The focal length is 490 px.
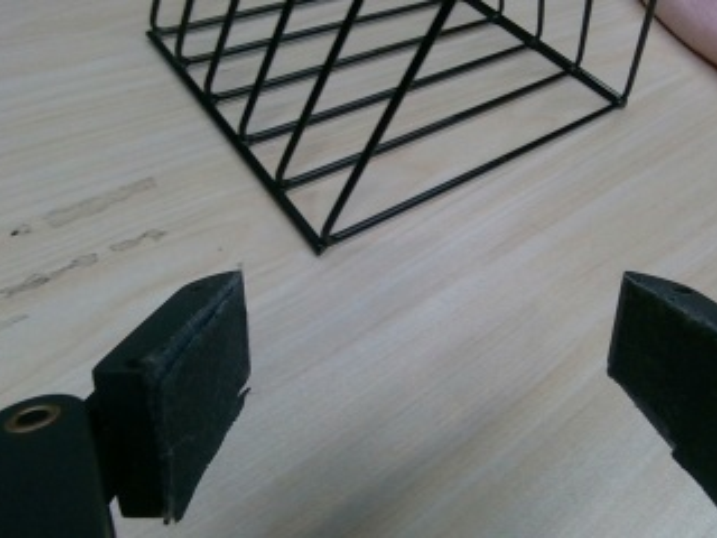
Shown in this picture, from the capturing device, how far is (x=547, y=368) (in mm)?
161

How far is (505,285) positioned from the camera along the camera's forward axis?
0.179 metres

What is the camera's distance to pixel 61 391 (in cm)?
14.6

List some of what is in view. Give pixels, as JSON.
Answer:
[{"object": "wire rack", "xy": [382, 101]}]

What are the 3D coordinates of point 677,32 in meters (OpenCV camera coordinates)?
(0.206, -0.153, 0.300)

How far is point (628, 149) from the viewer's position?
0.232 m

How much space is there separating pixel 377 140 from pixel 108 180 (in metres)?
0.109

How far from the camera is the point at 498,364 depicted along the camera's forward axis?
161 mm

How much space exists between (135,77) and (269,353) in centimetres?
15.8

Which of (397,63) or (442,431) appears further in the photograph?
(397,63)

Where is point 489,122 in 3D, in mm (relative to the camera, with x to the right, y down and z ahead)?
(65, -72, 235)

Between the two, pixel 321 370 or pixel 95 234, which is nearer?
pixel 321 370

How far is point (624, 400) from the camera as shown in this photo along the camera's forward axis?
156 mm

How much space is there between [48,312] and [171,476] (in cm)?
11.8

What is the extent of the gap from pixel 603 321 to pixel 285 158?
0.438ft

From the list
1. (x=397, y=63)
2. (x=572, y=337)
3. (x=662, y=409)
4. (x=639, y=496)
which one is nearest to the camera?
(x=662, y=409)

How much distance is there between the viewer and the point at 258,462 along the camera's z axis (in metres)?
0.138

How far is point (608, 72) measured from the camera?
271 mm
